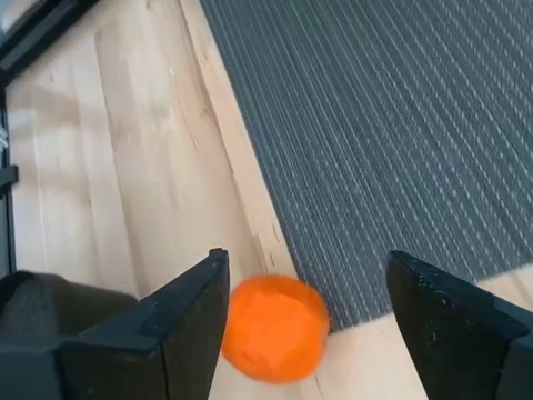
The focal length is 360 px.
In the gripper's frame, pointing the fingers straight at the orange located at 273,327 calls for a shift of 1 cm to the left and 9 cm down.
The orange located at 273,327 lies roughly 12 cm from the fingertips.
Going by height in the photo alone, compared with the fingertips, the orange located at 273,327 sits lower.
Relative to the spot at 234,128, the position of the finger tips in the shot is lower.
